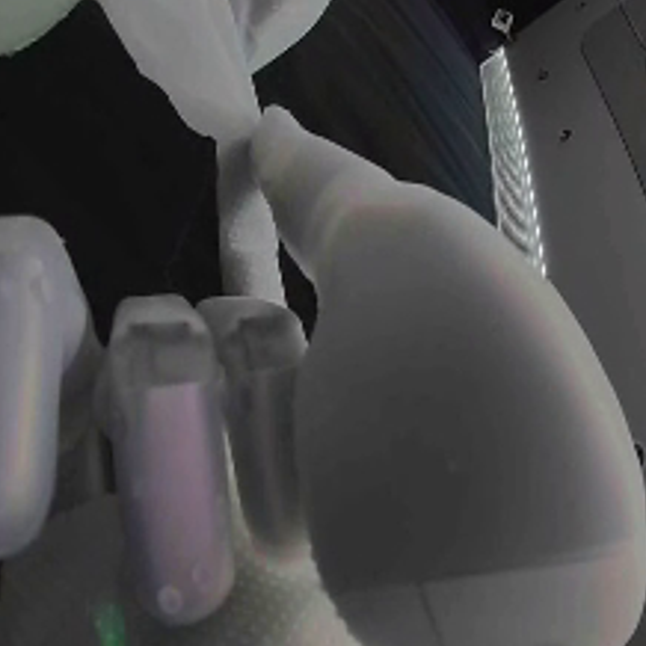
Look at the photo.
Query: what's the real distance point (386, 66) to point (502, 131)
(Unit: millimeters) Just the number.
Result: 1104
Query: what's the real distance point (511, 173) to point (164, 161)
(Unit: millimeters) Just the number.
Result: 1873
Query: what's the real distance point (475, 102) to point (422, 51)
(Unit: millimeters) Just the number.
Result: 653
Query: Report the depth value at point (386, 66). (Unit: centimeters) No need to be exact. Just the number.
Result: 138
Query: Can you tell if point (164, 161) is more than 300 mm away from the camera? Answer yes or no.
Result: Yes
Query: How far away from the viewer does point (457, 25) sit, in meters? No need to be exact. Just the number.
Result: 2.33
